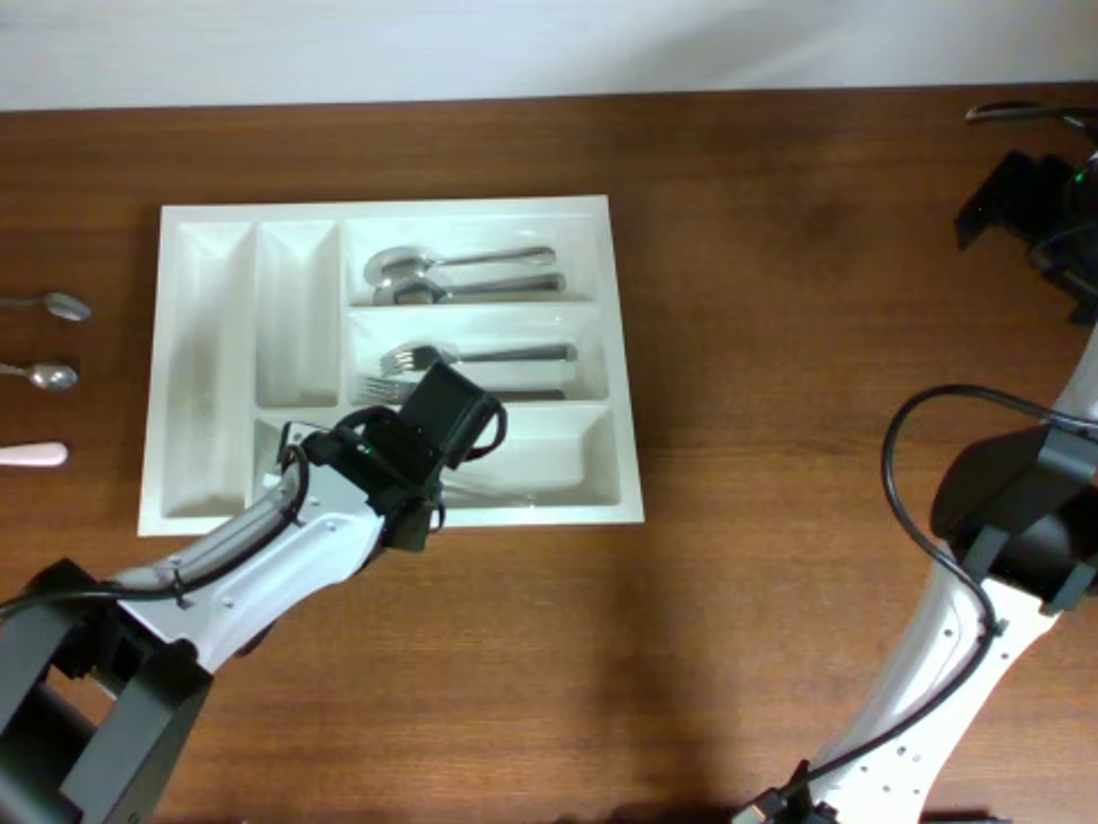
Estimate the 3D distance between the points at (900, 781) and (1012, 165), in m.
0.445
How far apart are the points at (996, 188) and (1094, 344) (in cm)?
22.3
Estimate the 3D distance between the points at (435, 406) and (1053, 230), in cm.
44.2
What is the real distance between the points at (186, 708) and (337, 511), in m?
0.169
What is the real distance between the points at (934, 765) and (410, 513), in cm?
36.3
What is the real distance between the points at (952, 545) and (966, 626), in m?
0.048
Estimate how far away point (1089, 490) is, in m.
0.594
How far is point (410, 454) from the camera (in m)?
0.682
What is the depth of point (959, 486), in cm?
62.4
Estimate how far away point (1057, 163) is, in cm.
73.8
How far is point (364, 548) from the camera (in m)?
0.600
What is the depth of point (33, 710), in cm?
47.3
